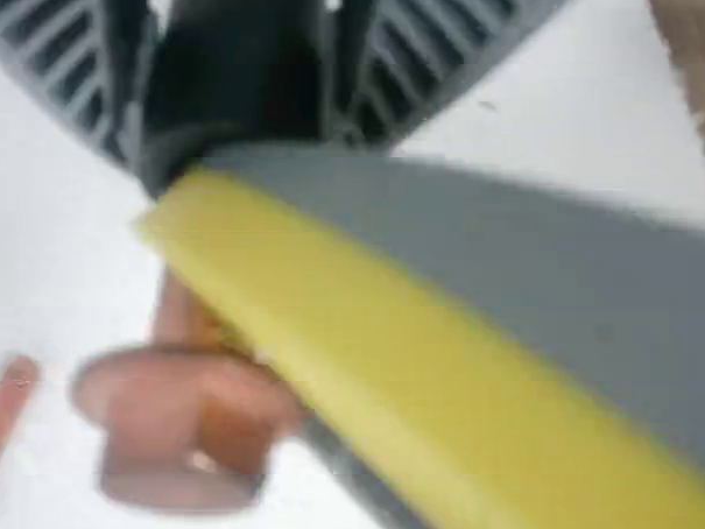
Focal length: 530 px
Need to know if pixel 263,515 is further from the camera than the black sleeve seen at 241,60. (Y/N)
Y
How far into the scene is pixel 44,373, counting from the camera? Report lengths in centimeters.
24.5 cm
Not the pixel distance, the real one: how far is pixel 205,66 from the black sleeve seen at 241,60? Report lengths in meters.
0.005 m
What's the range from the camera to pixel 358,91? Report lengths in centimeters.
7.6 cm
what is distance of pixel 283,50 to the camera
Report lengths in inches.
3.1 in
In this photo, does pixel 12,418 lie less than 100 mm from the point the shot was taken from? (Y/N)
N
